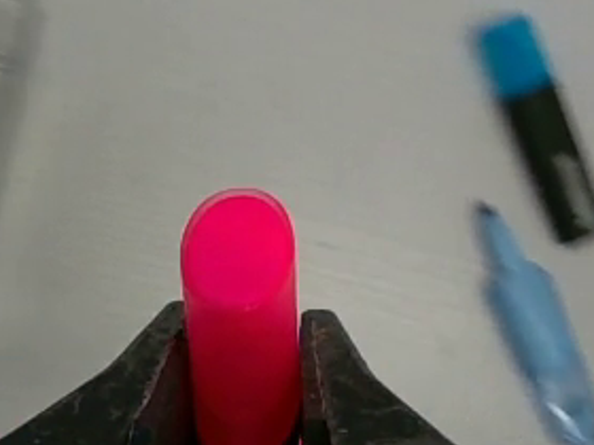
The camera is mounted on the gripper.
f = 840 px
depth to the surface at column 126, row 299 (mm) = 333
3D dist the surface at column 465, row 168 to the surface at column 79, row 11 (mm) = 178
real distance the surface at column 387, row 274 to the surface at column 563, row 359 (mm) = 86
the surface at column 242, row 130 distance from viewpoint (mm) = 351
